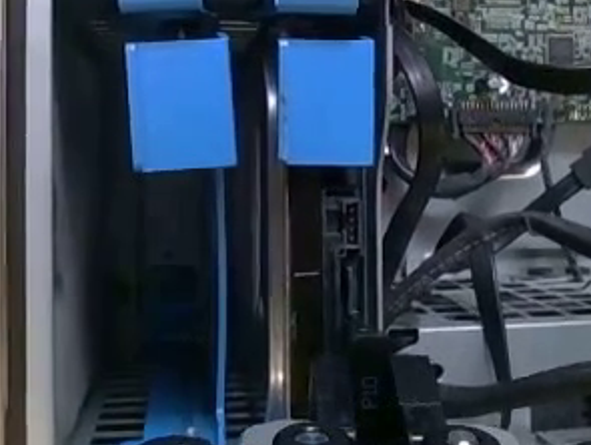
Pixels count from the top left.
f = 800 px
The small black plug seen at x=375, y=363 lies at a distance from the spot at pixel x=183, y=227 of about sixteen centimetres.
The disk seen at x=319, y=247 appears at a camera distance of seventeen centimetres.
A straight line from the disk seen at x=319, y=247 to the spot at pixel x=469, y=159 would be fifteen centimetres long.
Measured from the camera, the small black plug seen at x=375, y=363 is sixteen centimetres away.
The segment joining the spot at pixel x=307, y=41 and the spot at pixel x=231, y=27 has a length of two centimetres.
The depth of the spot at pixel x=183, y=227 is thirty centimetres.
